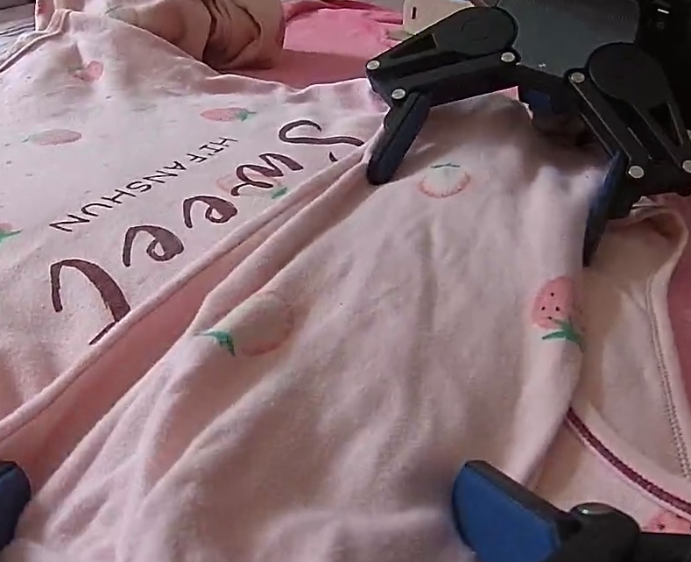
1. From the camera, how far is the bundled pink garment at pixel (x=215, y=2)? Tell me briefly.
Looks like 51.1 cm.
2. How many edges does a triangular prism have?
9 edges
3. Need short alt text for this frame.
Robot grippers handling pink printed clothing
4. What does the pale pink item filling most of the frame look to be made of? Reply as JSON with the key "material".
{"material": "soft fabric, likely cotton"}
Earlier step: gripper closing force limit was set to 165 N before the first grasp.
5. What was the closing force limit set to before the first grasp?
165 N
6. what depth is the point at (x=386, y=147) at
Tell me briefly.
Estimated at 30.3 cm.
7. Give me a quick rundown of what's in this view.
Pale pink clothing with a strawberry print is spread across most of the view, and part of it has dark lettering. A black gripper with two fingers reaches in at the top right, touching the fabric. Blue-and-black gripper fingertips also show along the bottom and left edges.
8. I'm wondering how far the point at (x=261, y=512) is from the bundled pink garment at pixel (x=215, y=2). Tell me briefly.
Somewhere around 48.4 cm.
